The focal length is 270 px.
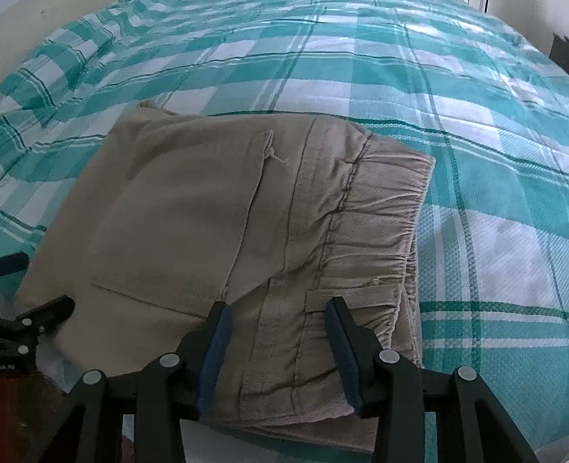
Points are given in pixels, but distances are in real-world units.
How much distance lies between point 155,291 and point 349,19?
1.977 ft

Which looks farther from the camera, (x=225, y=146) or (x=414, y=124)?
(x=414, y=124)

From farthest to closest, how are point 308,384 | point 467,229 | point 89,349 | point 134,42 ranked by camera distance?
point 134,42 > point 467,229 > point 89,349 > point 308,384

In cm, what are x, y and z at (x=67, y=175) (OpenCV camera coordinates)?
(-29.9, -8.0, 27.8)

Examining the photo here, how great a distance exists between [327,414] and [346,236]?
0.085 meters

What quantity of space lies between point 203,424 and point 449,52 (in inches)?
22.83

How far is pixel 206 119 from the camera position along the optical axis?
194mm

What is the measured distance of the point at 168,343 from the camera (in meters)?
0.119

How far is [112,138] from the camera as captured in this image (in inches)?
9.19

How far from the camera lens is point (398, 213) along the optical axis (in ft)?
0.443

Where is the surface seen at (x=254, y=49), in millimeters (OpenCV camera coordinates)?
(-48, -305, 376)

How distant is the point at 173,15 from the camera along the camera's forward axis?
754mm

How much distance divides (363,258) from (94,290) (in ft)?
0.556

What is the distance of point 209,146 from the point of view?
0.182 metres

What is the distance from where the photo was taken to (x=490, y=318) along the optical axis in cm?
12.2

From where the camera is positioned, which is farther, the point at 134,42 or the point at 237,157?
the point at 134,42

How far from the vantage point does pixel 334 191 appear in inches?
5.67

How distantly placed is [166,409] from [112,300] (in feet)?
0.381

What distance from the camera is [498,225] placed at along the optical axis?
0.512 feet

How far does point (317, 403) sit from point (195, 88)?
1.283 ft

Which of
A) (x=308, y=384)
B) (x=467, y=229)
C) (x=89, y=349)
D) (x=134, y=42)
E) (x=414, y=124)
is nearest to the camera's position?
(x=308, y=384)

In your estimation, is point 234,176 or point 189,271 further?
point 234,176

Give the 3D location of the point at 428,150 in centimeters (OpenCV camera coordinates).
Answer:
(12.8, -7.3, 20.8)
